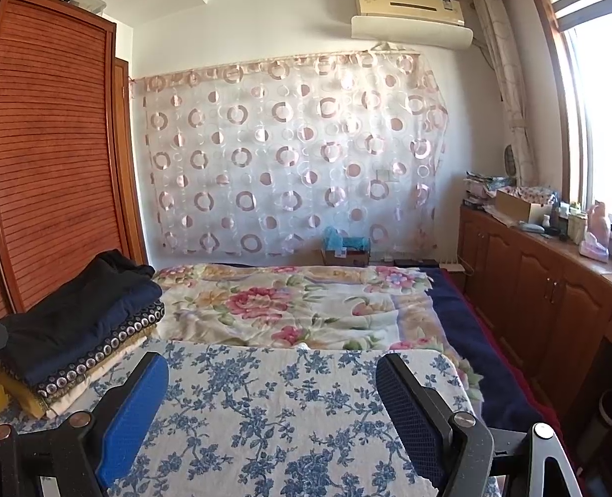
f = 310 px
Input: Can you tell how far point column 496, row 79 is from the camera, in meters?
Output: 1.75
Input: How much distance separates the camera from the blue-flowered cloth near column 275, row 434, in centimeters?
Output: 30
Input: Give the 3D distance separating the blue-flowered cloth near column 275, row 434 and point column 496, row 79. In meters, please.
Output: 2.56
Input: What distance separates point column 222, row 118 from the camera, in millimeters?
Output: 1978
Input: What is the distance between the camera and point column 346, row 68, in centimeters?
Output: 184
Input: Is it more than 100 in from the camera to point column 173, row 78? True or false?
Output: False
